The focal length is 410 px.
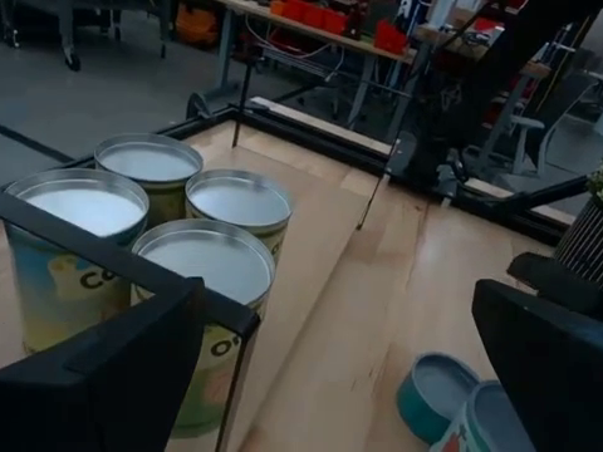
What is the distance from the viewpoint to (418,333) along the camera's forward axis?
41.1 cm

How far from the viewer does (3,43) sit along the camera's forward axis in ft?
11.621

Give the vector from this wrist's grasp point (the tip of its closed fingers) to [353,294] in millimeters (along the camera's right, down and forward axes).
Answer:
(44, 54, 328)

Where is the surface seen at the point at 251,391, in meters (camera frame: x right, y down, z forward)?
(-0.032, 0.106, 0.260)

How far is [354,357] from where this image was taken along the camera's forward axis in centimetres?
36.3

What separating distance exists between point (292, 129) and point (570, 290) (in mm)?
599

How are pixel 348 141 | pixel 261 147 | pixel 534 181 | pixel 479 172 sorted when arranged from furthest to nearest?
pixel 534 181 → pixel 479 172 → pixel 348 141 → pixel 261 147

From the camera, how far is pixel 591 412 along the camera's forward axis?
0.068 metres

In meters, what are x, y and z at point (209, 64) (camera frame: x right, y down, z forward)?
(-1.032, -1.808, 4.582)

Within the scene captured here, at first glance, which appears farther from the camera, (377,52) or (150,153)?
(377,52)

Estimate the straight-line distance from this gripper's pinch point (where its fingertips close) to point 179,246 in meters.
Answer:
0.124

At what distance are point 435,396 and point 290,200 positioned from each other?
0.625 ft

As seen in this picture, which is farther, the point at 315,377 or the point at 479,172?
the point at 479,172

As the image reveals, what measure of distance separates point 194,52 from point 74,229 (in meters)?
5.337

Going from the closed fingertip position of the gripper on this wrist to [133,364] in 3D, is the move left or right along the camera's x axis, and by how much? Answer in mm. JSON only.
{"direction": "left", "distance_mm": 41}

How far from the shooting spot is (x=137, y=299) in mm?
185

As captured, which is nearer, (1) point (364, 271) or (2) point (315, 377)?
(2) point (315, 377)

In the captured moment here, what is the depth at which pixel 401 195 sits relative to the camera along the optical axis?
68.4 centimetres

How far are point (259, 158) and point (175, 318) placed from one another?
1.579ft

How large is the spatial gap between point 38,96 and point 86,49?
1.368 metres

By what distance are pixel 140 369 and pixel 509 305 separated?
0.078 metres

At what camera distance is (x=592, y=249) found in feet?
1.690

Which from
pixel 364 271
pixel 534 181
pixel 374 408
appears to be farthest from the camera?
pixel 534 181

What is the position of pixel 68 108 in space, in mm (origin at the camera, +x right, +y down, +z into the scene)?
(-1602, -808, 2819)

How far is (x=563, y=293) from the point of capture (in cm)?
24.6

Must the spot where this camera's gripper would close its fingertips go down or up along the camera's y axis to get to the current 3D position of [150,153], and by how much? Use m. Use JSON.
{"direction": "up", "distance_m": 0.070}

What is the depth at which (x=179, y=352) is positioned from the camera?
88mm
